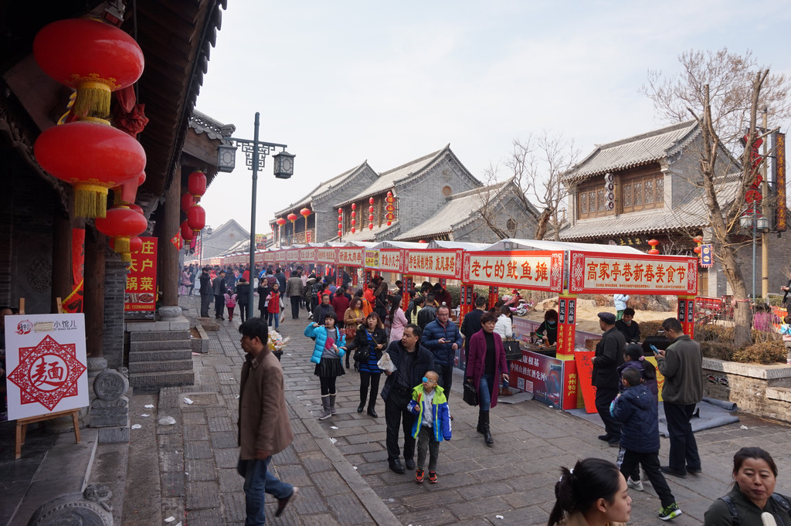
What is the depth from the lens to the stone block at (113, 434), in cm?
510.5
